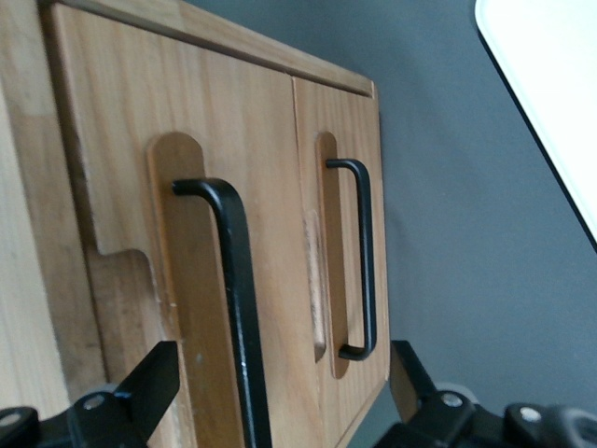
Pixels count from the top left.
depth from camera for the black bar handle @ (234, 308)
0.154m
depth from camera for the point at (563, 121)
0.303m
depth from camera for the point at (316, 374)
0.285m
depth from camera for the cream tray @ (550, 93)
0.305m
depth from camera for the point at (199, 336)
0.173m
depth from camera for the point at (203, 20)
0.180m
